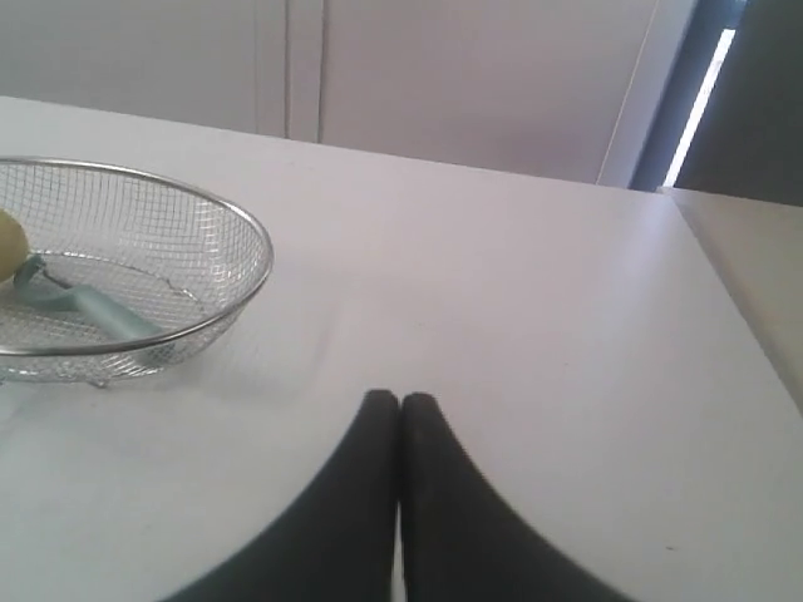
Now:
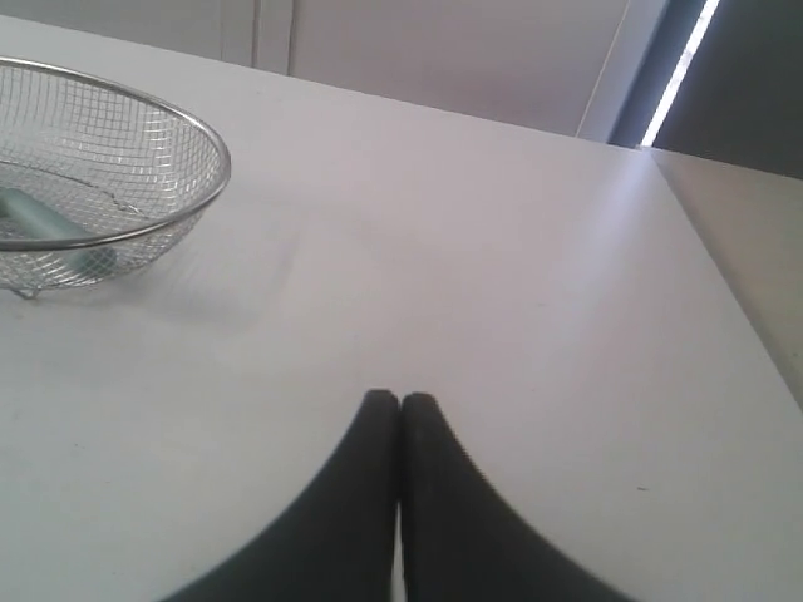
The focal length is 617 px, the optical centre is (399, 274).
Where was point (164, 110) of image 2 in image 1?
[212, 202]
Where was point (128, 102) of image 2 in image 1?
[179, 194]
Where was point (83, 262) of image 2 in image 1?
[148, 357]
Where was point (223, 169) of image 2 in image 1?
[267, 255]
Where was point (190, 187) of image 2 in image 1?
[236, 271]
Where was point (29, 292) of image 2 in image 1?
[101, 382]
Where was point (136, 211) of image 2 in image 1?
[189, 296]
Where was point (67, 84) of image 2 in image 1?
[124, 181]
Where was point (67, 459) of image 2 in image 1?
[142, 540]
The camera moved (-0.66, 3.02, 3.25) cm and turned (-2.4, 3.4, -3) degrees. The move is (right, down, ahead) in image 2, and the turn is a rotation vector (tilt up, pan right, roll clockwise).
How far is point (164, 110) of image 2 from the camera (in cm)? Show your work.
Match in image 1: (212, 202)
Lens distortion: small
With the camera's turn undone = (212, 202) rotated by (2.4, -3.4, 3) degrees = (175, 163)
Parallax in y = 163 − 110 = 53 px
Pixels from centre = 163 − 274 = -111 px
Depth = (focal length × move down − pixels from centre × move ahead) / parallax = (617 × 3.02 − (-111) × 3.25) / 53 = (1863.34 − (-360.75)) / 53 = 2224.09 / 53 = 42.0 cm
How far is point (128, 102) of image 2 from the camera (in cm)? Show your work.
Match in image 1: (179, 194)
Lens distortion: small
With the camera's turn undone = (179, 194) rotated by (2.4, -3.4, 3) degrees = (140, 153)
Parallax in y = 153 − 102 = 51 px
Pixels from centre = 153 − 274 = -121 px
Depth = (focal length × move down − pixels from centre × move ahead) / parallax = (617 × 3.02 − (-121) × 3.25) / 51 = (1863.34 − (-393.25)) / 51 = 2256.59 / 51 = 44.2 cm
